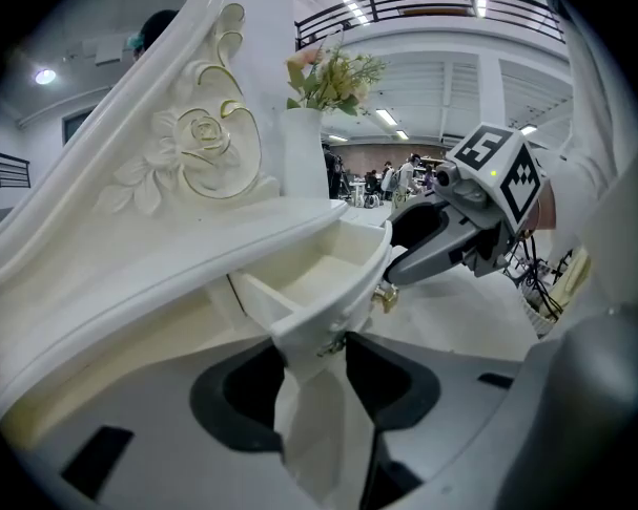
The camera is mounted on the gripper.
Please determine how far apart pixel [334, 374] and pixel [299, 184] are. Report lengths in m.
That's roughly 0.275 m.

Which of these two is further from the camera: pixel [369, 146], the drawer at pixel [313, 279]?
Pixel [369, 146] sits farther back.

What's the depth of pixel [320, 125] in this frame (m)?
Estimated at 0.235 m.

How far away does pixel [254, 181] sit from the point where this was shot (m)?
Estimated at 0.211 m.

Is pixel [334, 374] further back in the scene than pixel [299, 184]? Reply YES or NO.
NO.

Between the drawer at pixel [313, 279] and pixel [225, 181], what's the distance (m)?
About 0.172 m.

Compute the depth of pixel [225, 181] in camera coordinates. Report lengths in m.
Estimated at 0.181 m.

